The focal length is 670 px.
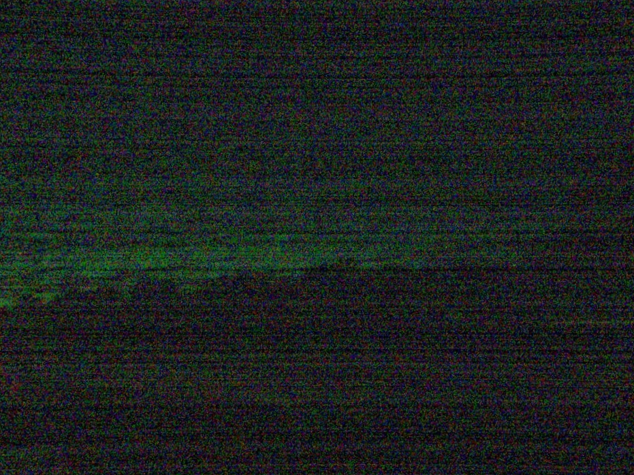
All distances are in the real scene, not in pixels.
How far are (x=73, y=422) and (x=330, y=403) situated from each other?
3342 millimetres

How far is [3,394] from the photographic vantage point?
5.75 m

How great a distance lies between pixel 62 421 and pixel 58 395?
234 cm

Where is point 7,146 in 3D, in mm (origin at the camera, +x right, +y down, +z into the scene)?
(-14008, -3915, 31442)

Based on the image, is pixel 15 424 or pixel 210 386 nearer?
pixel 15 424

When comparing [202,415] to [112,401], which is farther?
[112,401]

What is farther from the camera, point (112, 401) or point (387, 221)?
point (387, 221)

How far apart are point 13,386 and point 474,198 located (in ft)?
39.0

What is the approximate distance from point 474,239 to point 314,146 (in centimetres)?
634

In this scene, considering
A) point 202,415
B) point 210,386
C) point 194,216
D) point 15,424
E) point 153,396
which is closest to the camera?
point 15,424

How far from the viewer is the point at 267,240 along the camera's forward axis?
21095 mm

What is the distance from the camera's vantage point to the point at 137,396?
366 inches

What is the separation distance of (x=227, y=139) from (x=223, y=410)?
32.5ft

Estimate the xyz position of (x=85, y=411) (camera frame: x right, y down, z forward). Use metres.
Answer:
(-3.03, 2.20, 8.79)

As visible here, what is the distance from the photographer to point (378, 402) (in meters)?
6.13

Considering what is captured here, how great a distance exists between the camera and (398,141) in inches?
718

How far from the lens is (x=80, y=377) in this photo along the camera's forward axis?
851cm

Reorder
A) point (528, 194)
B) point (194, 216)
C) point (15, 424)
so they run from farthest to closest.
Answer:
point (194, 216) → point (528, 194) → point (15, 424)

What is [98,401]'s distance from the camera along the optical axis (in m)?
9.80

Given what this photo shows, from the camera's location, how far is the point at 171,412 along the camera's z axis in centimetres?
865

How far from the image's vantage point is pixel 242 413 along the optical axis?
8.82 m

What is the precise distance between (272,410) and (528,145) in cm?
1378

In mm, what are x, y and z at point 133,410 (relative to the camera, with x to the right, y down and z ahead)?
(-2461, 2244, 8992)
